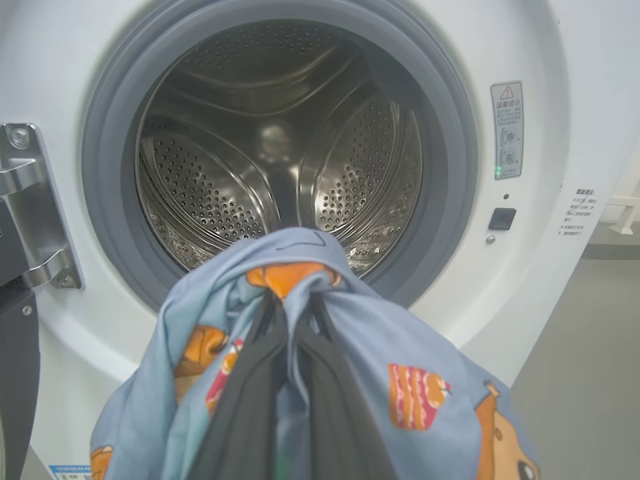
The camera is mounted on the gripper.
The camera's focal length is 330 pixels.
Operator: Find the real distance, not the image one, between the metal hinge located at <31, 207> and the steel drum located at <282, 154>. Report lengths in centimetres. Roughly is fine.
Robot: roughly 40cm
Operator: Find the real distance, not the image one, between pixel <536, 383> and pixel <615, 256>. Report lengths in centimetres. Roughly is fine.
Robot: roughly 95cm
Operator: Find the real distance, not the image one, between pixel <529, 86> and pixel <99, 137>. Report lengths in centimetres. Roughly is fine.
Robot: roughly 33cm
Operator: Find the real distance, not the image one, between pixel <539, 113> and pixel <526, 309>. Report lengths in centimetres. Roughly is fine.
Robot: roughly 20cm
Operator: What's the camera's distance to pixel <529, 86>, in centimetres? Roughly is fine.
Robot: roughly 26cm
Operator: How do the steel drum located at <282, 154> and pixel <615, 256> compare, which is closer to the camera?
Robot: the steel drum located at <282, 154>
